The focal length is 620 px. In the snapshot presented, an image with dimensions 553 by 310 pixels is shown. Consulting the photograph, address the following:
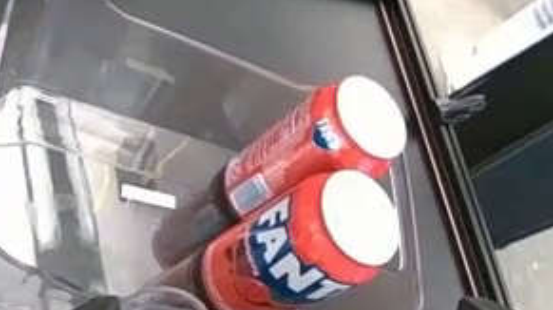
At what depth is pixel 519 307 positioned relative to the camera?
2065 mm

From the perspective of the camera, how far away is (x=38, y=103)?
15.32 inches

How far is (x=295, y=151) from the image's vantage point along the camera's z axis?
0.377 metres

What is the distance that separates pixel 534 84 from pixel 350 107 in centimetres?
139.1

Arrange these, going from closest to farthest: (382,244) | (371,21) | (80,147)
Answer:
(382,244) → (80,147) → (371,21)

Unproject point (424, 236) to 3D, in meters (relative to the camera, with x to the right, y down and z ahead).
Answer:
(0.134, 0.075, 0.566)

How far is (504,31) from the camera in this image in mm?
2330

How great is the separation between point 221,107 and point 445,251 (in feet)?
0.888

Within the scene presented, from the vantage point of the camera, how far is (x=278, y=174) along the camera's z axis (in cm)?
39.3

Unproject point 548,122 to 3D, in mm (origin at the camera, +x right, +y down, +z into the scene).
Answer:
(574, -64, 1362)

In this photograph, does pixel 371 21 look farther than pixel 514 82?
No

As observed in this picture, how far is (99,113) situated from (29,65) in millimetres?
57

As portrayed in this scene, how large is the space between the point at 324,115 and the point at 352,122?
0.017 meters

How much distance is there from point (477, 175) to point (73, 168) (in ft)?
4.091

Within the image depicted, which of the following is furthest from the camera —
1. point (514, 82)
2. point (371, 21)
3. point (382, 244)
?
point (514, 82)

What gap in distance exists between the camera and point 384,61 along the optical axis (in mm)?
647

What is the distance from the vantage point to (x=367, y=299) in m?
0.472

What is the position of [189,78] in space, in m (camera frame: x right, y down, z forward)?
(-0.057, -0.048, 0.402)

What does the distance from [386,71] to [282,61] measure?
139 millimetres

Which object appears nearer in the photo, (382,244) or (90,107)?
(382,244)

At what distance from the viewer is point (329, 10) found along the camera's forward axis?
62.9 centimetres

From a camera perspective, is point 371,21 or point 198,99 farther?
point 371,21

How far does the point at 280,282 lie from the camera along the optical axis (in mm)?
340
